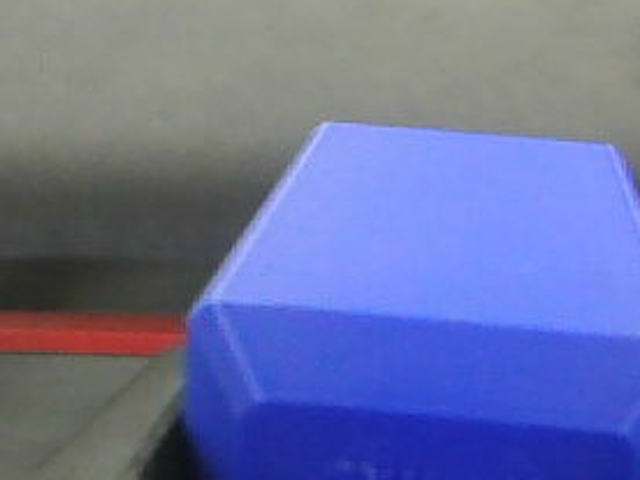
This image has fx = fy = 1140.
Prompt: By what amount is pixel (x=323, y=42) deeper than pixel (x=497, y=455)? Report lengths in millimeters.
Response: 703

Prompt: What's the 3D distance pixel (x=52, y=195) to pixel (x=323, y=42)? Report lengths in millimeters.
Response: 210

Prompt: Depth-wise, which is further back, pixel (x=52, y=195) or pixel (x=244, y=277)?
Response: pixel (x=52, y=195)

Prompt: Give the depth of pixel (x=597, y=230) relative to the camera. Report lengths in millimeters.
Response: 120

